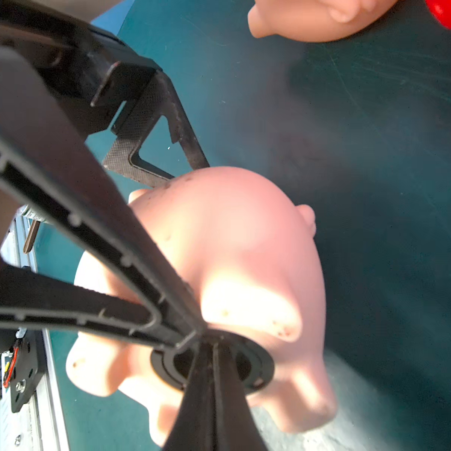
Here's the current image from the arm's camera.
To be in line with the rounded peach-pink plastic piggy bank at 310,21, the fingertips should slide 6.8 cm right.
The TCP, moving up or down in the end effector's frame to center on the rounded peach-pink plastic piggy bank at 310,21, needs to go 12.0 cm up.
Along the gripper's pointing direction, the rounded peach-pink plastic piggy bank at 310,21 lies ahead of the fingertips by 14.0 cm.
